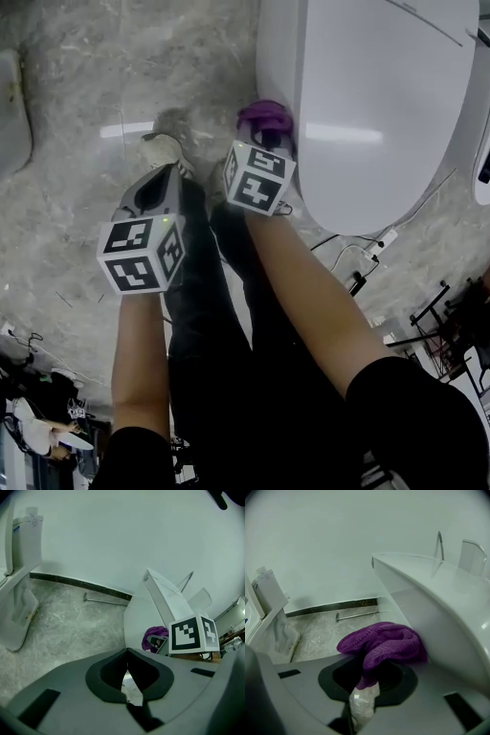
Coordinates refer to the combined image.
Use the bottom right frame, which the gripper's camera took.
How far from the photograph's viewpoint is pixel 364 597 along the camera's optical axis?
0.81 m

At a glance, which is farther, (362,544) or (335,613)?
(335,613)

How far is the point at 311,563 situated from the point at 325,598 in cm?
40.7

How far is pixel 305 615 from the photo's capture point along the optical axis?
92.0 centimetres

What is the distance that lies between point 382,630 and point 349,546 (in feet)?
2.31

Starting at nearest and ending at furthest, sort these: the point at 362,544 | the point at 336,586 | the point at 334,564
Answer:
the point at 362,544
the point at 334,564
the point at 336,586

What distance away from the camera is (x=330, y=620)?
0.77m

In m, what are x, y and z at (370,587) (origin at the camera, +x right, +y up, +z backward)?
(0.030, 0.250, -0.734)

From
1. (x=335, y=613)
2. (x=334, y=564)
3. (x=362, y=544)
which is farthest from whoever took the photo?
(x=335, y=613)

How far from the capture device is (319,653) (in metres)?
0.49

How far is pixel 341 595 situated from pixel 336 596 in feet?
0.19

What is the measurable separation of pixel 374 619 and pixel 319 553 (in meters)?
0.79

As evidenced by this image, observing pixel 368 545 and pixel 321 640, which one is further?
pixel 321 640

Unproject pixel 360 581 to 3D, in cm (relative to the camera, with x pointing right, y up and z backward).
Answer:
(-6.7, 30.4, -68.5)

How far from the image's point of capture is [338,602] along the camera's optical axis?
831 mm

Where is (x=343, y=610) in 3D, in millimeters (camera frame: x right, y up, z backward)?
(-291, 24, -875)

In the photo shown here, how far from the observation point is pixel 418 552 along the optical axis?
0.48 metres

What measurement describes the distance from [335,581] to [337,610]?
0.36 metres

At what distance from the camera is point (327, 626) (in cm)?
71.5

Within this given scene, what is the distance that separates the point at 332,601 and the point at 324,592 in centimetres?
13.6

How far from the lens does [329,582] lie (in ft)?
2.23

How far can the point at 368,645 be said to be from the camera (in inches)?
3.87
